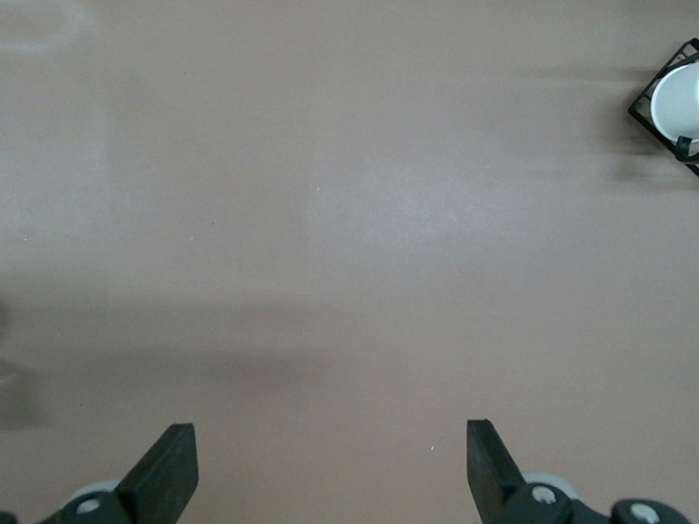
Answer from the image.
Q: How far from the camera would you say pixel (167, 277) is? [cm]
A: 64.2 cm
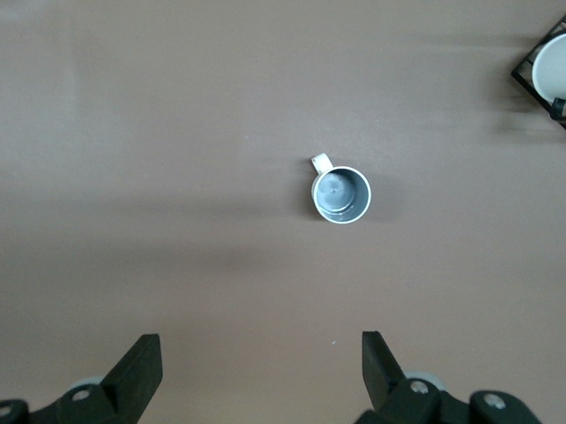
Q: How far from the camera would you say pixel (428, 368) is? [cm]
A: 62.5 cm
